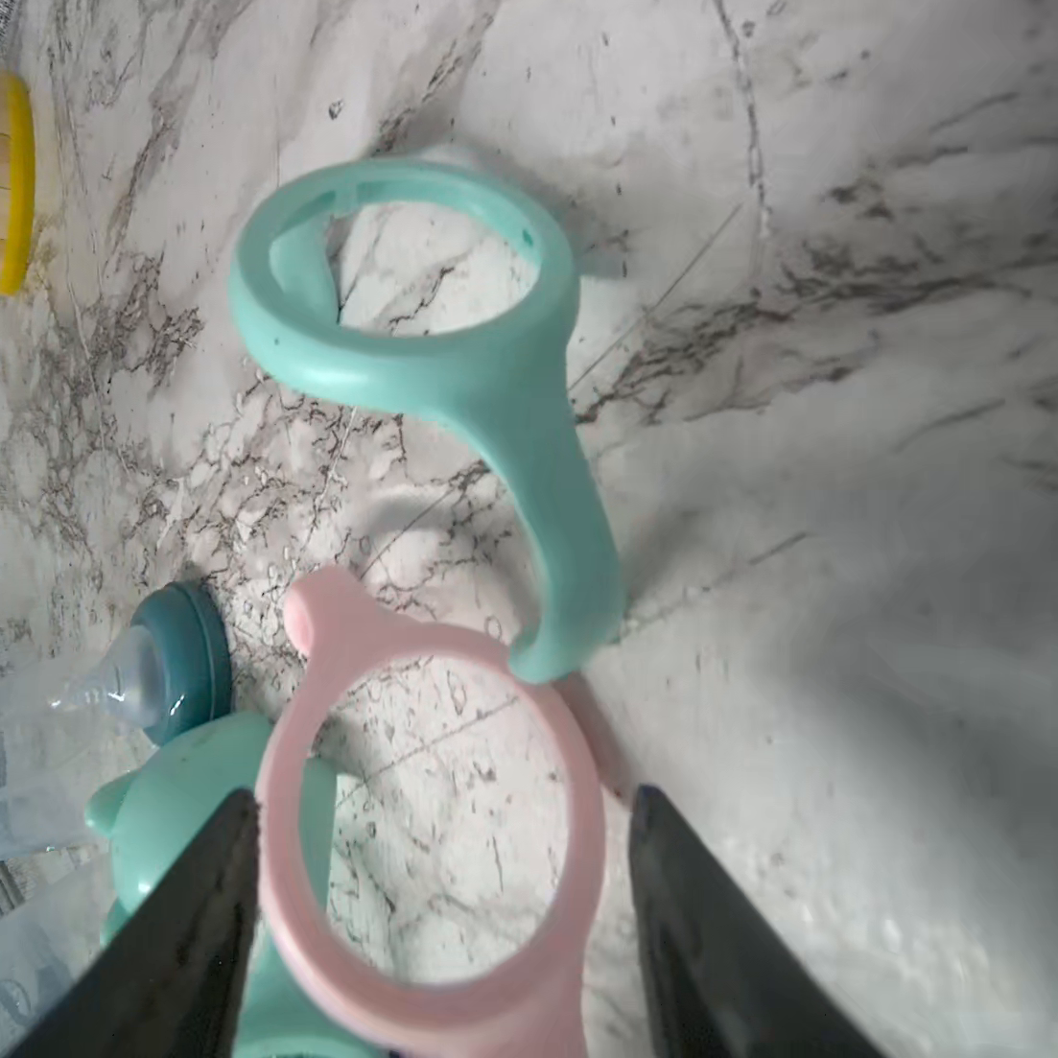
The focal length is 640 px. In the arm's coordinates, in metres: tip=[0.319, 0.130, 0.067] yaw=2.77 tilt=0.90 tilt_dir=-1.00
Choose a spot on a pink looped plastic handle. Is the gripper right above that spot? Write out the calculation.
Pink looped plastic handle: at (579, 825)
Spot straight below the gripper: (635, 732)
Error right in the picture ≈ -0.006 m
Error up in the picture ≈ -0.015 m
Picture right, in the arm's axes = (cos(yaw), sin(yaw)) = (cos(2.77), sin(2.77)) = (-0.932, 0.363)
Picture up, in the arm's axes = (-sin(yaw), cos(yaw)) = (-0.363, -0.932)
Move = error right * picture right + error up * picture up = -0.006 * (-0.932, 0.363) + (-0.015) * (-0.363, -0.932) = (0.011, 0.012) m
New position = tip + move = (0.319, 0.130) + (0.011, 0.012) = (0.330, 0.142) m
Length of the move = sqrt(0.011^2 + 0.012^2) = 0.016 m
Lined up (within 0.02 m)? 0.016 < 0.02, so yes
